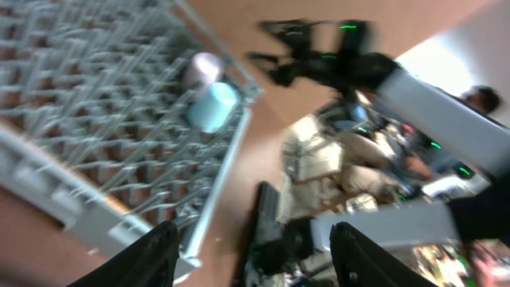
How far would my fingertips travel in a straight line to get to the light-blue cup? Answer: The fingertips are 0.418 meters from the light-blue cup.
